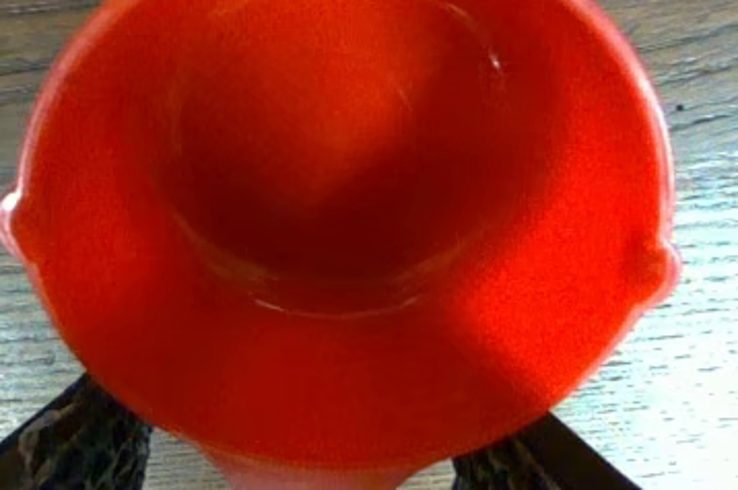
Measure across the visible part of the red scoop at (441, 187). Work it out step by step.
Physical size ~ 5.8 cm
Edge pixels: (21, 187), (671, 187)
Apparent size = 671 - 21 = 650 px
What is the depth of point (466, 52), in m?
0.080
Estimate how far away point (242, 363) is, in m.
0.079
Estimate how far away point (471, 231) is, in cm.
8.6
